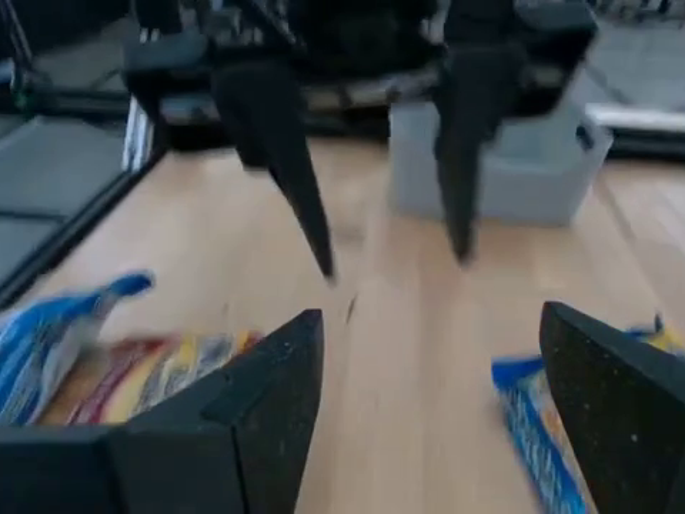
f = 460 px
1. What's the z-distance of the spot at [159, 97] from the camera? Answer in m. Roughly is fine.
Around 0.19 m.
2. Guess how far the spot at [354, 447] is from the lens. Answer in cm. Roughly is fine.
Roughly 25 cm from the viewpoint.
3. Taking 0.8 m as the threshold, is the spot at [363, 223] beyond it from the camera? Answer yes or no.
no
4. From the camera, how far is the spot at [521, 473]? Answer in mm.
238 mm or so.
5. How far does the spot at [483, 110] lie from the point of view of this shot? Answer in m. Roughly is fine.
About 0.17 m from the camera.
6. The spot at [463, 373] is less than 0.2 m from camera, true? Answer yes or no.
no
